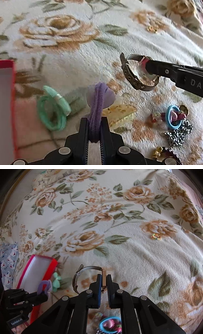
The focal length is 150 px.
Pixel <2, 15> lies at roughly 24.1cm from the camera.
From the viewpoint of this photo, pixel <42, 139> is 15.0cm away.
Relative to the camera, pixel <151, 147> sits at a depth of 17.3cm.
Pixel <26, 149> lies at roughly 13.8cm from the camera.
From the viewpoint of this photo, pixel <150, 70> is 19.9cm away.
